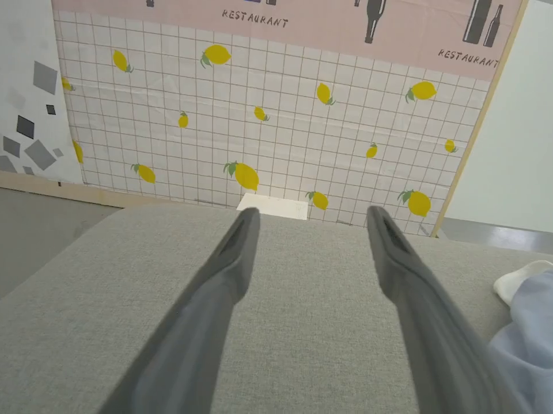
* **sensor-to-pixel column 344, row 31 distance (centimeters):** 72.4
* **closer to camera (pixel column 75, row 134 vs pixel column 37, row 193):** pixel column 75, row 134
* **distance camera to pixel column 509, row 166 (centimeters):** 99.5
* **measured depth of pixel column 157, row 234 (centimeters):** 39.0
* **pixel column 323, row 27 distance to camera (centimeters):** 72.5
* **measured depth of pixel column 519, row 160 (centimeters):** 98.0
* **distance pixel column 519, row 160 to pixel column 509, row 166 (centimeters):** 3.9
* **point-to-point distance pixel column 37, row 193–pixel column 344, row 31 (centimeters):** 122.5
